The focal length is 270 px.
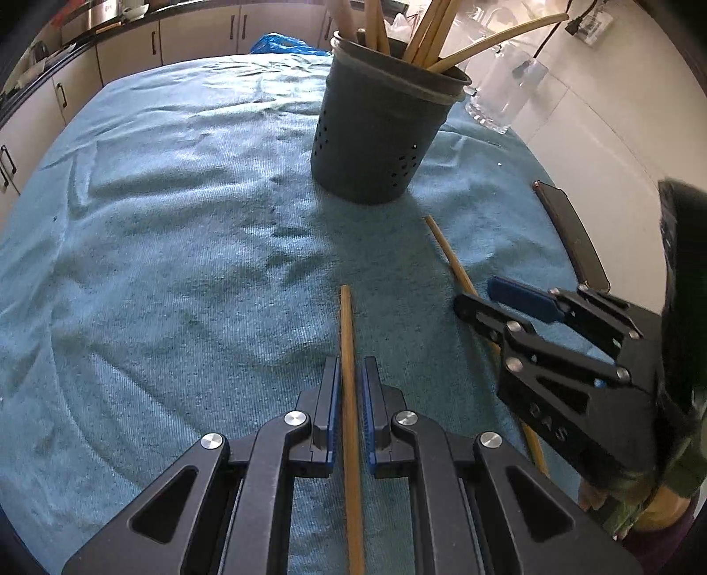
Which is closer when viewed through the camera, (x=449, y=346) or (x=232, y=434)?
(x=232, y=434)

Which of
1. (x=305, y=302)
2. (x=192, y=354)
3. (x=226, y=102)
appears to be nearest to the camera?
(x=192, y=354)

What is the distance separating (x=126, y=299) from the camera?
112mm

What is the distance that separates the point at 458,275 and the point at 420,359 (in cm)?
6.4

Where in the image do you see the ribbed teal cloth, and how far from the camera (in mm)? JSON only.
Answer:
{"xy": [177, 221], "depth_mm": 138}

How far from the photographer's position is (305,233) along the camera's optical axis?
0.157m

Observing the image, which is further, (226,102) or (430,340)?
(226,102)

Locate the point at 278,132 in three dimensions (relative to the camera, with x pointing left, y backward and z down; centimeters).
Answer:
(6.1, -19.3, -13.6)

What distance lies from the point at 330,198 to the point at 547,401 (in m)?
0.166

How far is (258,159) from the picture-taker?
0.175 meters

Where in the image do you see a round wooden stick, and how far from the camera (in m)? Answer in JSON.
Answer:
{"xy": [349, 354], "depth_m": 0.131}

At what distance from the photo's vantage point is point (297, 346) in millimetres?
129

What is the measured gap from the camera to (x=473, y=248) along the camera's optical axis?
0.621 feet

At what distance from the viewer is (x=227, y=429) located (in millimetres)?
104

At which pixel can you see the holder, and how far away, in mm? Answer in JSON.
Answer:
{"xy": [380, 128], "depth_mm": 123}

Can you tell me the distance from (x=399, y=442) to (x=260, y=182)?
0.169 metres

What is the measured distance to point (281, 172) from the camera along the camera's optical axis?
173mm

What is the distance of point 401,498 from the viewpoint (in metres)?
0.108

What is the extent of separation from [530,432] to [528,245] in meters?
0.166

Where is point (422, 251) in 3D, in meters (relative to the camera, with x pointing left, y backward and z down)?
(-0.047, -0.174, -0.029)
